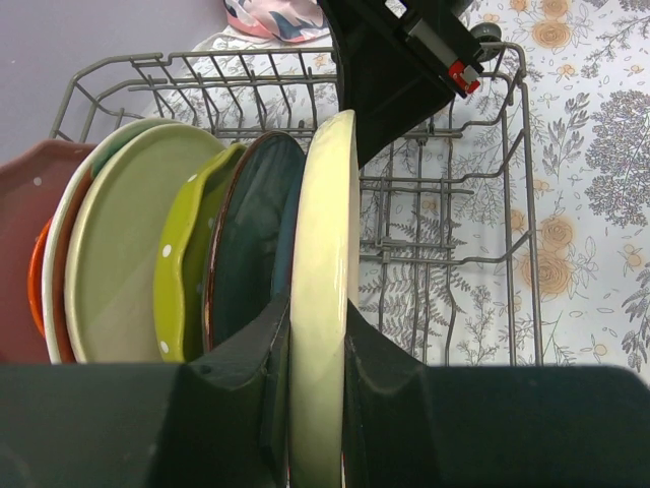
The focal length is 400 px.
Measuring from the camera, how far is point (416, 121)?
9.21 inches

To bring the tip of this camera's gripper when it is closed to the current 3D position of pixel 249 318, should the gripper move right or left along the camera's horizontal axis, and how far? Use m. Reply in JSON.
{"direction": "left", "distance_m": 0.033}

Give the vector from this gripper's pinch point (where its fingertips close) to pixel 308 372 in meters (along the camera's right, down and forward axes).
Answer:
(-0.001, 0.013, -0.052)

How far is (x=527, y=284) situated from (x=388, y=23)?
0.272m

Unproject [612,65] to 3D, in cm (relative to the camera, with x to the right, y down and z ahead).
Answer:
(31.5, -19.4, 41.9)

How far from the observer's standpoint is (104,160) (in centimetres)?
21.8

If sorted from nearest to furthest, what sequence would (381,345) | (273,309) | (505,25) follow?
(381,345) → (273,309) → (505,25)

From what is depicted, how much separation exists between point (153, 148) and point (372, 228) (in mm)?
220

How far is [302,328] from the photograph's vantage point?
0.333 feet

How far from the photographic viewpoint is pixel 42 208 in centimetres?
28.6

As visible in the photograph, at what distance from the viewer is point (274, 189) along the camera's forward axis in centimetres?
23.4

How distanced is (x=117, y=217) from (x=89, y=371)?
0.701 ft

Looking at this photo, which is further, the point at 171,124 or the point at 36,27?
the point at 36,27

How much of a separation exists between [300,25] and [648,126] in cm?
39.2

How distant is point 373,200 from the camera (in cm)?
40.7

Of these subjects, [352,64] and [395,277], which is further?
[395,277]

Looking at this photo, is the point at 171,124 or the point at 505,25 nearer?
the point at 171,124

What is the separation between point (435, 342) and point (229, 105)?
0.349 metres

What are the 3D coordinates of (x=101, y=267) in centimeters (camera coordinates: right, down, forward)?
(-11.8, 1.1, 21.6)

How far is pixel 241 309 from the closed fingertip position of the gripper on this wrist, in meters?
0.065

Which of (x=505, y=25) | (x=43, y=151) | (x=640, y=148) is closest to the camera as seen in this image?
(x=43, y=151)

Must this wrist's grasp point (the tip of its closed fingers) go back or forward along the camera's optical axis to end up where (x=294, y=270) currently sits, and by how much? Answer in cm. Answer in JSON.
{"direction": "back", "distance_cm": 4.0}

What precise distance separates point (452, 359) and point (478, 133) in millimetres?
233

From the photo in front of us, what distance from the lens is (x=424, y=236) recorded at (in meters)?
0.388

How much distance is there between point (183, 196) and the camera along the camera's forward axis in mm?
223

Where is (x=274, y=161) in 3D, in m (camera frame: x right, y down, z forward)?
(-0.025, -0.052, 0.239)

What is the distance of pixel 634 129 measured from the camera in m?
0.393
